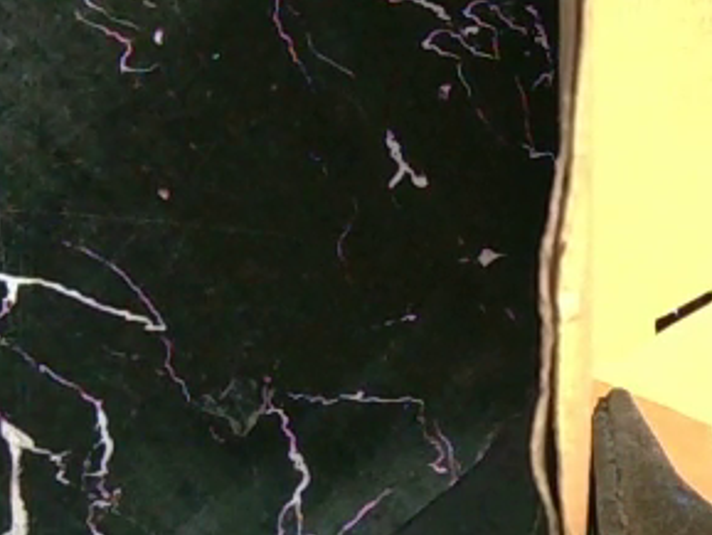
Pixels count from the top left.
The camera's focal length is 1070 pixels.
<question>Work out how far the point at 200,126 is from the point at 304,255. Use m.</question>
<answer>0.036</answer>
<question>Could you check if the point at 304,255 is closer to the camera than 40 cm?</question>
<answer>yes</answer>
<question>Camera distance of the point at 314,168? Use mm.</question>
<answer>233</answer>
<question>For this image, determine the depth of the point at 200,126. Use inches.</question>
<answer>8.6</answer>
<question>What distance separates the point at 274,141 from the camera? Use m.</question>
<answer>0.227</answer>
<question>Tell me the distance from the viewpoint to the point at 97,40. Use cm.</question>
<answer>20.6</answer>
